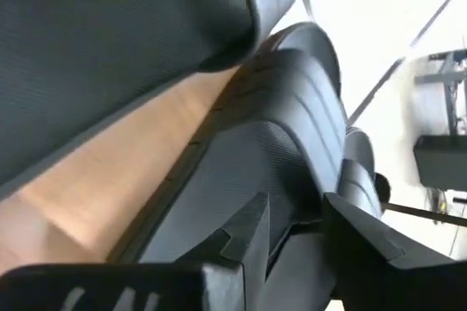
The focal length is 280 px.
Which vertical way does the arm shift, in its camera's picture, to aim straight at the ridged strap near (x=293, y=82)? It's up.
